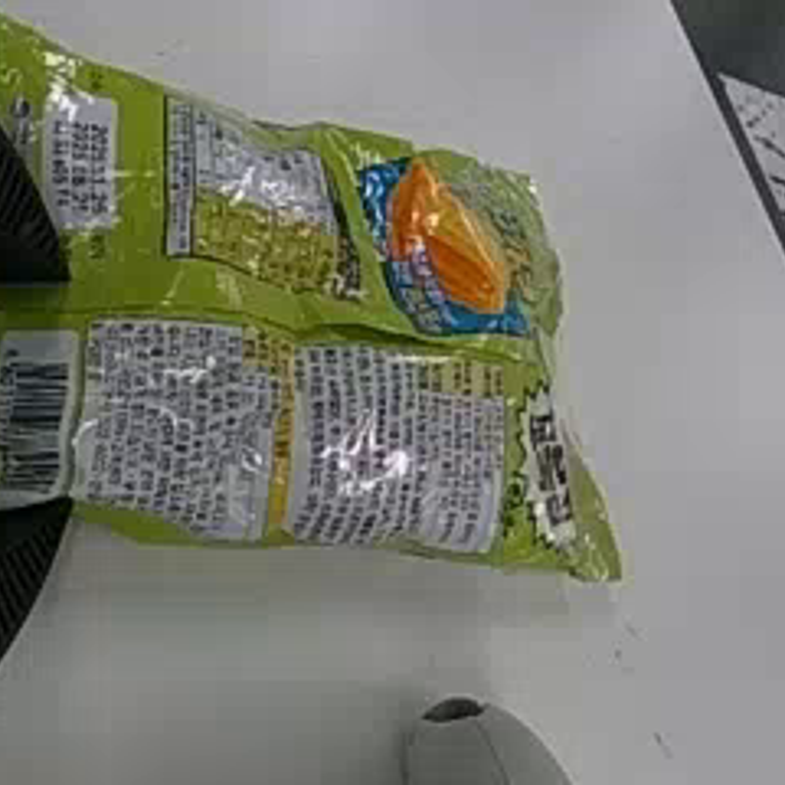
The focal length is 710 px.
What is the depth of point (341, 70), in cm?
33.5
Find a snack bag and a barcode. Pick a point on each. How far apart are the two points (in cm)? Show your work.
Snack bag: pixel (273, 384), depth ≈ 18.8 cm
Barcode: pixel (34, 390), depth ≈ 17.2 cm
Gap across the image ≈ 5.8 cm
Depth gap = 18.8 - 17.2 = 1.6 cm
Distance = √(gap across the image² + depth gap²) = √(5.8² + 1.6²) = 6.0 cm
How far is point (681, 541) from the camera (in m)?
0.292
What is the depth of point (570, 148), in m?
0.385
